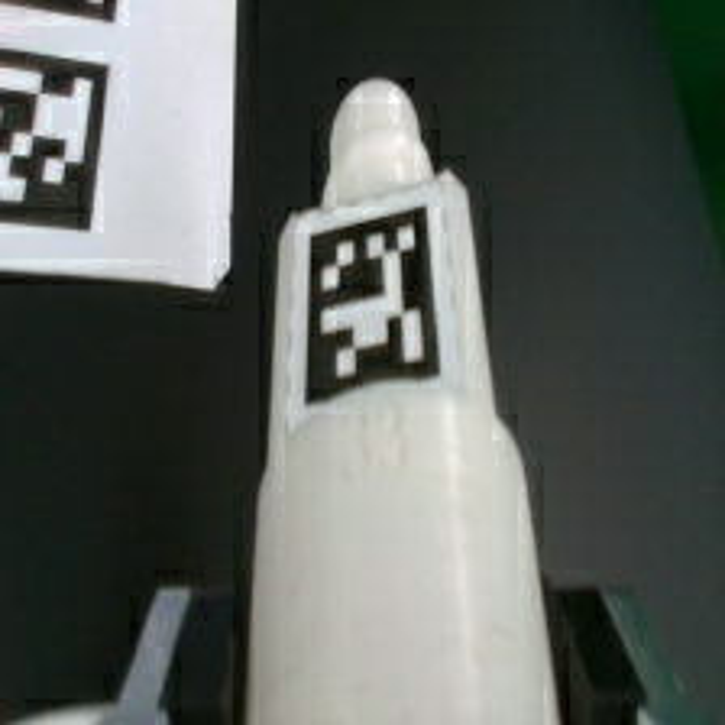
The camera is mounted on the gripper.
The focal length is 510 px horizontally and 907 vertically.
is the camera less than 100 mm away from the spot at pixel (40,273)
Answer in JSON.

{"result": false}

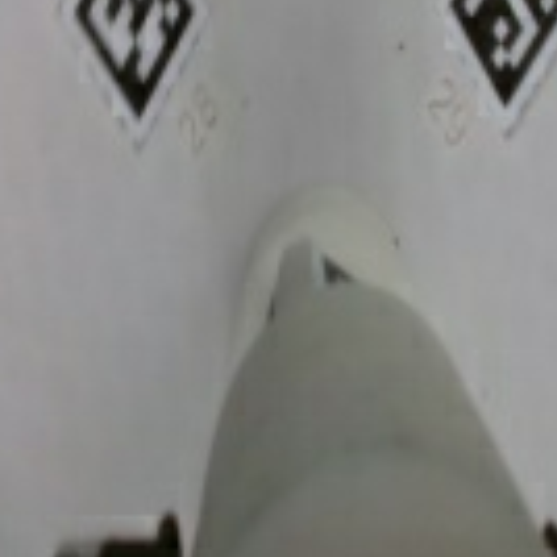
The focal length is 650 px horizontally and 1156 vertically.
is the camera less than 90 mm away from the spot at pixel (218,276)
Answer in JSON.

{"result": false}

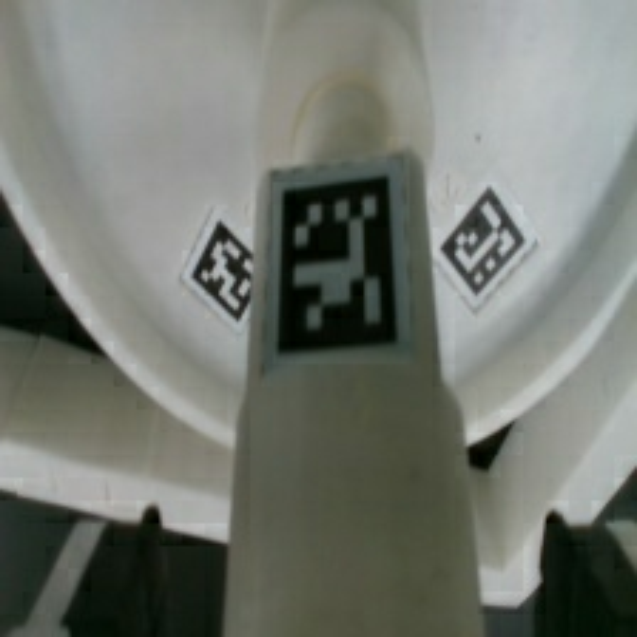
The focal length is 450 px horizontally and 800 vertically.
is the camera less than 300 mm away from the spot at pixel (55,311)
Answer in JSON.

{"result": true}

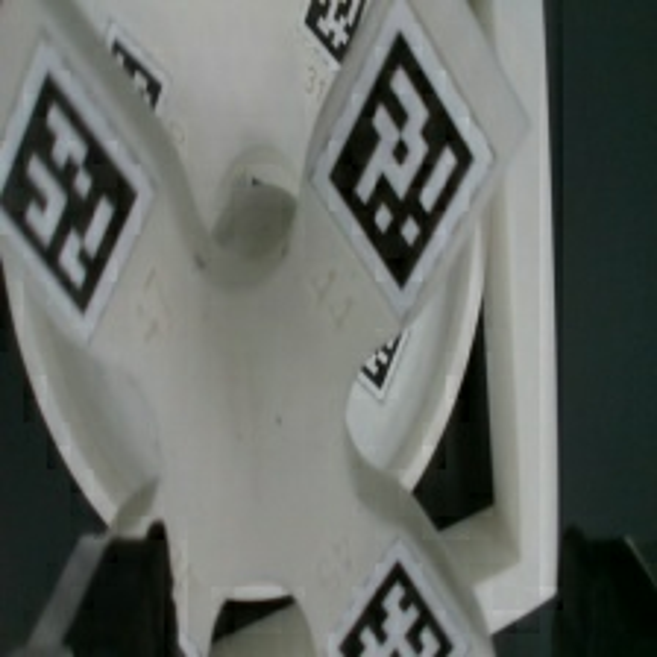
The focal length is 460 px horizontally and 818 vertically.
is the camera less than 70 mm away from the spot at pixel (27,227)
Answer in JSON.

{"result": false}

